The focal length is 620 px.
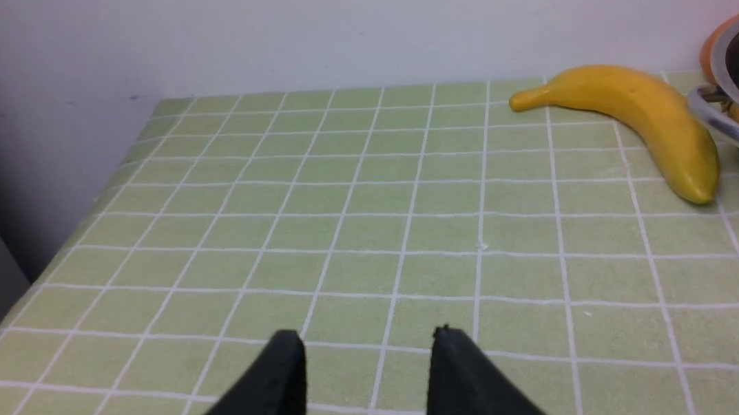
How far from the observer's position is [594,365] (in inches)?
11.54

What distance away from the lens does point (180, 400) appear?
304mm

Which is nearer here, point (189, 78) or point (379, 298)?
point (379, 298)

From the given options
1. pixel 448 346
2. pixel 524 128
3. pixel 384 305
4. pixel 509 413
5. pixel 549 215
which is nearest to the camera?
pixel 509 413

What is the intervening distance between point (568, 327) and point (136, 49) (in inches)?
18.13

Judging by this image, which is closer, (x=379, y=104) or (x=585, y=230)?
(x=585, y=230)

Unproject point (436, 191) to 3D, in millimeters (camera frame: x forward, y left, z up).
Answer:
(424, -45, 11)

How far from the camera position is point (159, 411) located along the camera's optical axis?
300 mm

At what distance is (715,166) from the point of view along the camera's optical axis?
37.5cm

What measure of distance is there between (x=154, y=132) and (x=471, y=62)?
28.6 centimetres

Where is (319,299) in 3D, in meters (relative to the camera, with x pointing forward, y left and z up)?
(0.351, 0.029, -0.052)

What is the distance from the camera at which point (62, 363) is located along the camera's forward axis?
334mm

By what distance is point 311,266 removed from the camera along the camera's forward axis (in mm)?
375

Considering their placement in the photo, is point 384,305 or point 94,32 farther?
point 94,32

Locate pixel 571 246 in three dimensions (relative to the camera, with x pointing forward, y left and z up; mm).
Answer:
(362, -116, -22)

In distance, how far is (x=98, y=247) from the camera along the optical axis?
0.42m

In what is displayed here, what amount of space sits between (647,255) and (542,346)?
91 mm

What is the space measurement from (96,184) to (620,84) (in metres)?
0.54

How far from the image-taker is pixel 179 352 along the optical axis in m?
0.33

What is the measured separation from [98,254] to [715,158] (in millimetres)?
393

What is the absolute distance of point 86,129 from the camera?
2.103ft

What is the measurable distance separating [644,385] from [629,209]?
132 millimetres

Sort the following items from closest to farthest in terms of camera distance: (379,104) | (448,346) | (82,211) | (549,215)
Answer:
(448,346), (549,215), (379,104), (82,211)
